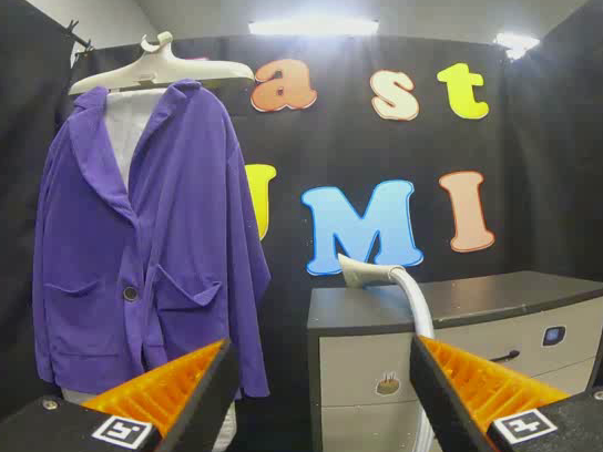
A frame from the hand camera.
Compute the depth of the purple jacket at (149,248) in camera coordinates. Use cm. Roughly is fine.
Approx. 50 cm
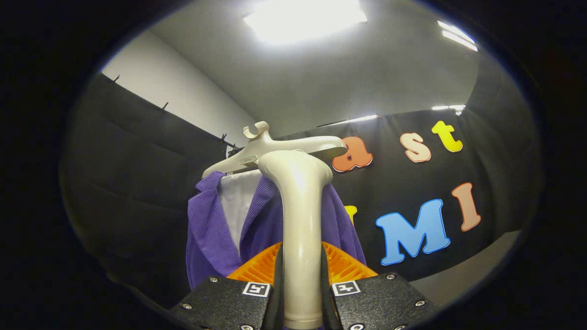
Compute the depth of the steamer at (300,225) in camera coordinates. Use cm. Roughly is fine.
Approx. 12 cm
